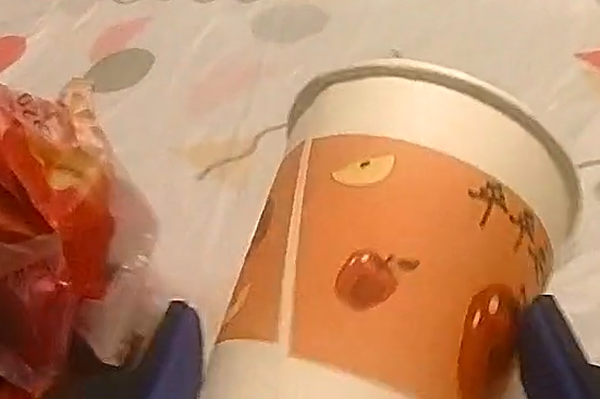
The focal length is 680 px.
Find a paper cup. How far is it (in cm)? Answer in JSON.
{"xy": [420, 210], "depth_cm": 11.1}
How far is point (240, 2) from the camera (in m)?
0.29
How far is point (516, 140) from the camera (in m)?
0.12
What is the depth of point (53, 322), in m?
0.13
